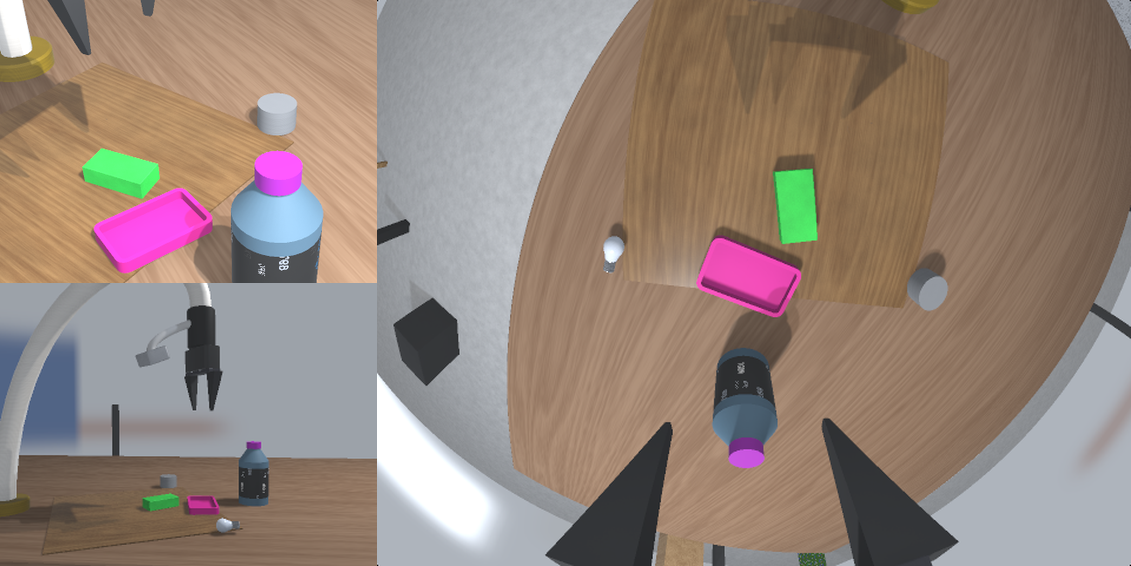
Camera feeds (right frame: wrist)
Operator: What forward distance along the approach axis separates the fingertips from the cylinder?
Robot: About 0.164 metres
Operator: side-to-side offset of the block from fingertips
Robot: Right by 0.046 metres
Operator: What translation, sideways and vertical only, points the jaws at the bulb?
Robot: Left by 0.122 metres; up by 0.033 metres
Operator: Looking at the image, does the cylinder sit to the right of the end effector?
Robot: Yes
